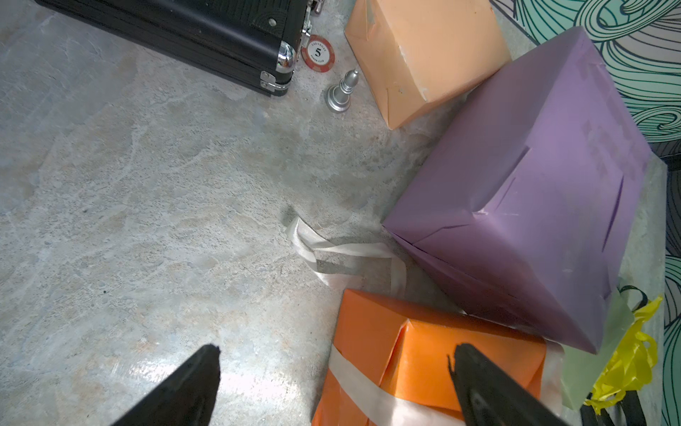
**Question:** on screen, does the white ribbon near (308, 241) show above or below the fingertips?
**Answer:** above

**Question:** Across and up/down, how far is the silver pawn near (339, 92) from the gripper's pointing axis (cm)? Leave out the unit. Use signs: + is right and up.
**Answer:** [0.4, 8.5]

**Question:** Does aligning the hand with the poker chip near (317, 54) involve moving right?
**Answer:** nope

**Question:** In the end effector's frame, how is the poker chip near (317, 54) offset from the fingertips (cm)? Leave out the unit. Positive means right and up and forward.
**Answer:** [-2.0, 12.1, 25.7]

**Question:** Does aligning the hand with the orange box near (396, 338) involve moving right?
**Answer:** yep

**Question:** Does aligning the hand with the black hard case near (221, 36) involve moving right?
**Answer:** nope

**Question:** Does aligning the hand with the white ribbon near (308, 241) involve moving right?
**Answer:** nope

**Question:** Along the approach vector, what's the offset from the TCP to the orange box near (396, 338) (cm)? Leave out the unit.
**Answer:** 5.3

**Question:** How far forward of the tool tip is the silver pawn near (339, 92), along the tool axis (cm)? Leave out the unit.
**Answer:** 21.5

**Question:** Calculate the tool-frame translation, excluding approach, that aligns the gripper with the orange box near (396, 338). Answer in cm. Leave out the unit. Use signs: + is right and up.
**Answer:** [4.3, -6.1]

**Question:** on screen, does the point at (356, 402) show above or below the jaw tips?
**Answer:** below

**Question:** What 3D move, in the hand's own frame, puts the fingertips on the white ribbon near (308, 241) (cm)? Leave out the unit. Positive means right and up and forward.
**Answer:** [-2.8, -4.6, 15.0]

